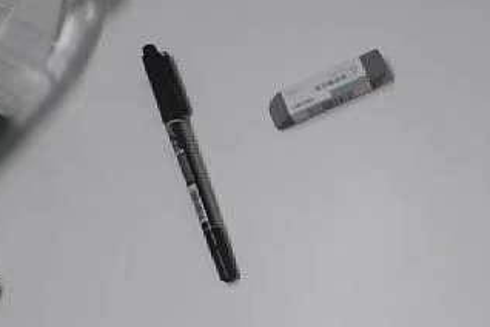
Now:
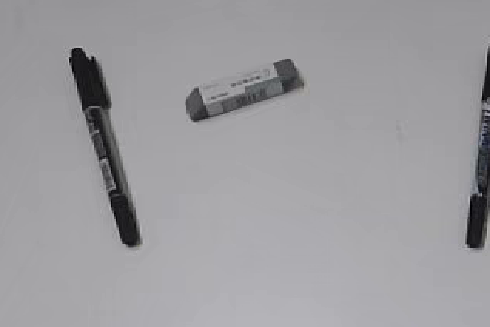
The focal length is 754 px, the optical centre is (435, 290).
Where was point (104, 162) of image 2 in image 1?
[192, 188]
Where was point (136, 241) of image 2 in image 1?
[233, 277]
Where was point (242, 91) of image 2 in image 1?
[328, 96]
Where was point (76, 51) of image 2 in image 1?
[148, 48]
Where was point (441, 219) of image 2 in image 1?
out of view
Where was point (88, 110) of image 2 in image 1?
[169, 124]
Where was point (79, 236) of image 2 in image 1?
[176, 270]
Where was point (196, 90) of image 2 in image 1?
[279, 95]
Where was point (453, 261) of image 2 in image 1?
out of view
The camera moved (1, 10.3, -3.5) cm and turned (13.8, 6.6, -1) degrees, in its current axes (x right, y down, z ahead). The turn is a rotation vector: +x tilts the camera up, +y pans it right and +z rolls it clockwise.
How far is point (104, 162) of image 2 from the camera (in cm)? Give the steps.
Match in image 1: (192, 188)
Lens distortion: small
With the camera's turn undone = (192, 188) rotated by (-13.8, -6.6, 1) degrees = (93, 365)
Parallax in y = 365 - 162 = 203 px
Pixels from centre = 365 - 290 = 75 px
Depth = (focal length * move down - pixels from centre * move ahead) / parallax = (754 * 10.3 - 75 * (-3.5)) / 203 = (7766.2 - (-262.5)) / 203 = 8028.7 / 203 = 39.6 cm
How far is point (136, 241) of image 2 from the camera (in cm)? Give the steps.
Match in image 1: (233, 277)
Lens distortion: small
With the camera's turn undone = (233, 277) rotated by (-13.8, -6.6, 1) degrees = (128, 460)
Parallax in y = 460 - 241 = 219 px
Pixels from centre = 460 - 290 = 170 px
Depth = (focal length * move down - pixels from centre * move ahead) / parallax = (754 * 10.3 - 170 * (-3.5)) / 219 = (7766.2 - (-595)) / 219 = 8361.2 / 219 = 38.2 cm
